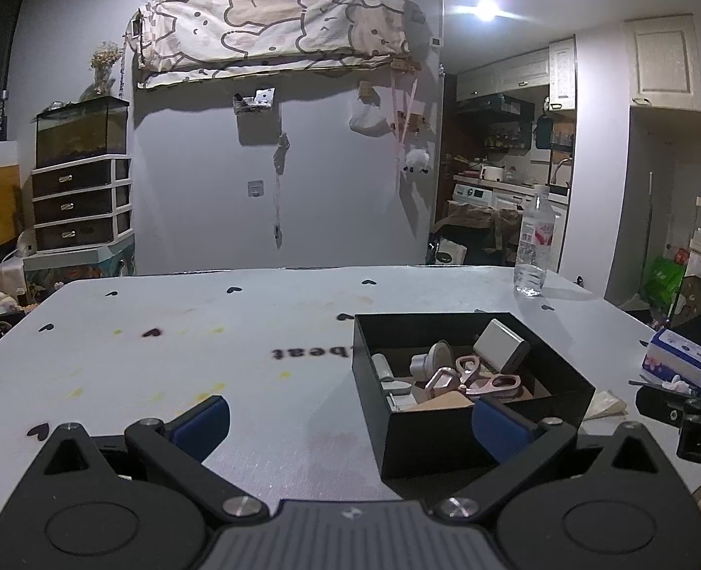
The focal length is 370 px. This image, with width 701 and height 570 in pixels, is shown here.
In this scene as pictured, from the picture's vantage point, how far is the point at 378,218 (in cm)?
137.1

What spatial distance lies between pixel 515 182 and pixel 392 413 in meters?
3.073

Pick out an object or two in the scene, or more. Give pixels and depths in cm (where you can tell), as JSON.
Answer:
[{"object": "white table", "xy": [204, 348], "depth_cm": 44.8}, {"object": "clear water bottle", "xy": [533, 242]}, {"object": "black open box", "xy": [426, 445], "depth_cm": 25.6}, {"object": "white charger block", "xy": [500, 351], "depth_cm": 37.9}]

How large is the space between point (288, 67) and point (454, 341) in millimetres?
1100

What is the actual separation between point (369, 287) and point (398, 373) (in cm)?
29.6

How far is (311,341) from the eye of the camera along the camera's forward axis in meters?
0.485

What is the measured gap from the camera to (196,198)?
1.222 meters

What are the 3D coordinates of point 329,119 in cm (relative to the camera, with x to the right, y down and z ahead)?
(-7.3, -58.8, 121.7)

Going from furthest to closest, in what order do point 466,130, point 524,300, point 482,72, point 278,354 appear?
point 466,130, point 482,72, point 524,300, point 278,354

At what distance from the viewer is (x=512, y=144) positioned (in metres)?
3.061

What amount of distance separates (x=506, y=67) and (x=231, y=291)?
2.896 m

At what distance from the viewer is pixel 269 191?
126.8cm

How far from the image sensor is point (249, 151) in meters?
1.207

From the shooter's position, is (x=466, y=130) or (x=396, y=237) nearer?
(x=396, y=237)

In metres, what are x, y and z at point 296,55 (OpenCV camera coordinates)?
(-0.183, -0.789, 1.077)

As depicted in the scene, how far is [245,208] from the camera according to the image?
1271 mm

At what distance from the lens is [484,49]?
90.03 inches

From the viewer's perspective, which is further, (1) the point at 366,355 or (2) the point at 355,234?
(2) the point at 355,234
